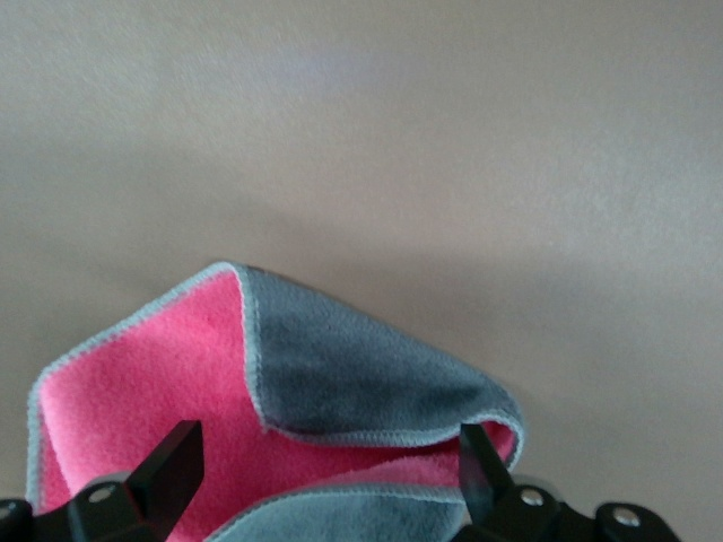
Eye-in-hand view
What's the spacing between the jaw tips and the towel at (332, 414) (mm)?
8 mm

